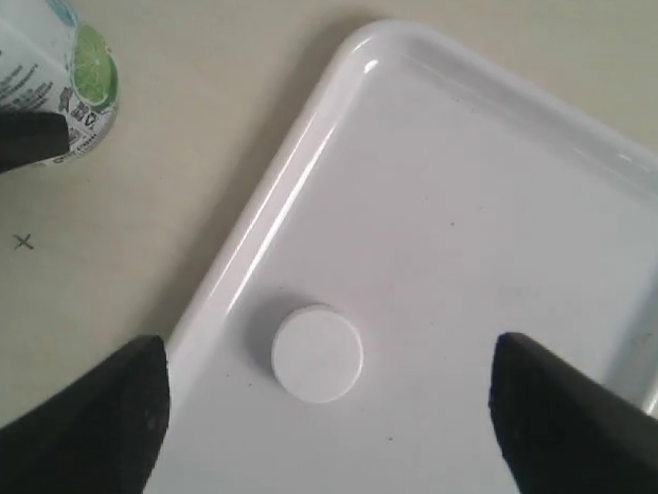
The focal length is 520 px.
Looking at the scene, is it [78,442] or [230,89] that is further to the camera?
[230,89]

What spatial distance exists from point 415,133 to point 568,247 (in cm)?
8.5

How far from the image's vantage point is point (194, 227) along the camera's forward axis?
0.772ft

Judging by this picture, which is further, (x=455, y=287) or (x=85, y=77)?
(x=455, y=287)

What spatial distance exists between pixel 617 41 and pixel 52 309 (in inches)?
11.09

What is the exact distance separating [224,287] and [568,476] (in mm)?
165

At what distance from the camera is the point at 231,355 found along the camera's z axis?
23.4 cm

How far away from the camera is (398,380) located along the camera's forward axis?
0.235m

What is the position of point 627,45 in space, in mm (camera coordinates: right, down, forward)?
(137, -92, 239)

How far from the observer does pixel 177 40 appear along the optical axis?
0.235 metres

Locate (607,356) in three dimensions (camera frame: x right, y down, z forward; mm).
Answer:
(124, 49, 237)

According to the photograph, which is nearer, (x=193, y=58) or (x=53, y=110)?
(x=53, y=110)

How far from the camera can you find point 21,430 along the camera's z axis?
7.9 cm

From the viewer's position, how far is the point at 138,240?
235mm

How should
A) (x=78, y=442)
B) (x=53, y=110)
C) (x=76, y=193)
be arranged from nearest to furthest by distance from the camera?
(x=78, y=442)
(x=53, y=110)
(x=76, y=193)

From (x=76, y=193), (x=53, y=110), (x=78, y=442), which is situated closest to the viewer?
(x=78, y=442)

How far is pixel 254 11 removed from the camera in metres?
0.236

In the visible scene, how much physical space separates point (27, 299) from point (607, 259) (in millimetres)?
259

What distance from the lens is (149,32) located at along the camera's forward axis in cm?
23.5

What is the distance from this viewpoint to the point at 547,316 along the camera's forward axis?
0.777ft

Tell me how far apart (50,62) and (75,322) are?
11.6 centimetres

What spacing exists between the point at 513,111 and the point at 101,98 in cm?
17.4

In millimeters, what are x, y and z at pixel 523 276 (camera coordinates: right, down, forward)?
(87, 13, 236)
